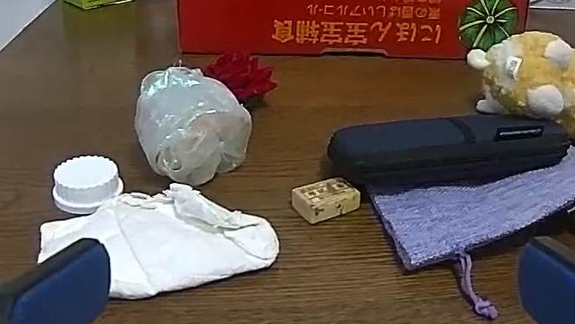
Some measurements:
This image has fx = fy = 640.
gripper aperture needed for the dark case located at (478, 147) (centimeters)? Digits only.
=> 3.8
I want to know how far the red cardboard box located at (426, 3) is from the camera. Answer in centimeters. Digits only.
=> 57.6
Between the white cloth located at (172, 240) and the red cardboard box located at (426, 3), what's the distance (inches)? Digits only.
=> 14.1
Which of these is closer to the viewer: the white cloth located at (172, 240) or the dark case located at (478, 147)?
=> white cloth
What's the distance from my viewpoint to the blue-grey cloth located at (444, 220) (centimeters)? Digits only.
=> 32.2
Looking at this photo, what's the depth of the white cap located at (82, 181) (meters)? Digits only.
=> 0.333
